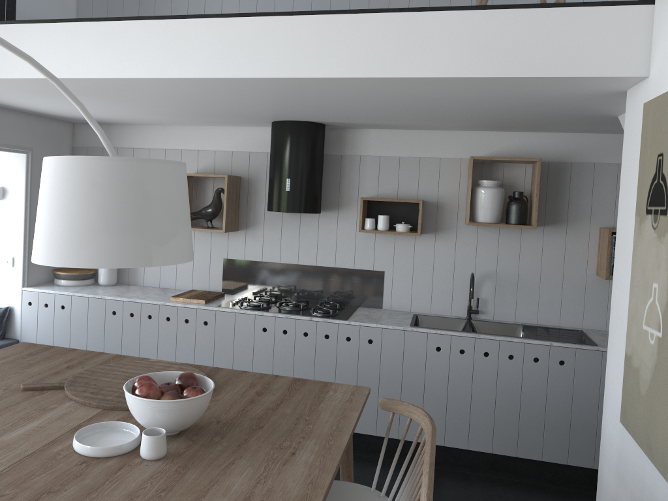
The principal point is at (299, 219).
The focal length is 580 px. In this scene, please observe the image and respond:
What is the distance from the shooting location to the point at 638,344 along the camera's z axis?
2068mm

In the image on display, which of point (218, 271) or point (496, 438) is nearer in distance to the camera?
point (496, 438)

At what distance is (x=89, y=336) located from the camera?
4.52m

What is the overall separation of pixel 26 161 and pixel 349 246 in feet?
8.78

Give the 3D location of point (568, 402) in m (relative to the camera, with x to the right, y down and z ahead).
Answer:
(1.70, 1.16, 3.66)

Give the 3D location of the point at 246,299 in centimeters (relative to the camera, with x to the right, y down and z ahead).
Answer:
(-43, 64, 459)

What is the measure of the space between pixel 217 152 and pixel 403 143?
1.53 meters

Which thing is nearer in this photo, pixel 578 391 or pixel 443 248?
pixel 578 391

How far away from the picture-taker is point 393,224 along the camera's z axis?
446 cm

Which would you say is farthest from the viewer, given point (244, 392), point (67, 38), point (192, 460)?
point (67, 38)

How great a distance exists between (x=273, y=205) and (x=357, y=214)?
695mm

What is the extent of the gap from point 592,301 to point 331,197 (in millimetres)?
2054

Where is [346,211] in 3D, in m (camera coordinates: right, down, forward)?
(0.36, -0.07, 4.56)

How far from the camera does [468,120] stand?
377 centimetres

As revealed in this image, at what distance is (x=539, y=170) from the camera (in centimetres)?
393

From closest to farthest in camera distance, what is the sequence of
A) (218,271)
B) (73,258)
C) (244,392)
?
(73,258) → (244,392) → (218,271)

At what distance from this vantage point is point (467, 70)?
2.48 meters

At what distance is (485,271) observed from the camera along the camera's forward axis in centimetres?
431

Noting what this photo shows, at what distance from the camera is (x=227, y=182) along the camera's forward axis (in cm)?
449

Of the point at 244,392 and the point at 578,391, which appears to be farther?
the point at 578,391

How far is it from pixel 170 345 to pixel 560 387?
2723 millimetres

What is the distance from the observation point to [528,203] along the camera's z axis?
4.22m

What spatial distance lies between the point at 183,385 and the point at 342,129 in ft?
9.49
